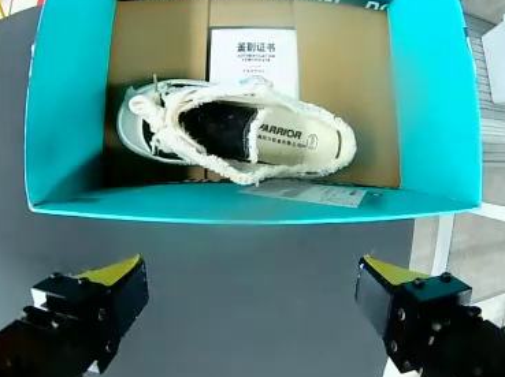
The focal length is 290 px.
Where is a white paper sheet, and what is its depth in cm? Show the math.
Pixel: (253, 51)
Opposite edges: (208, 62), (297, 62)
Size in the image = 297 − 208 = 89 px
Real size ≈ 11.2 cm
Distance = focal length × real size ÷ size in the image = 290 × 11.2 ÷ 89 = 36.5 cm
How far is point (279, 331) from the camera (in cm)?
35.2
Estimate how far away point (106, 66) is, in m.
0.331
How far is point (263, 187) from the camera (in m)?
0.291
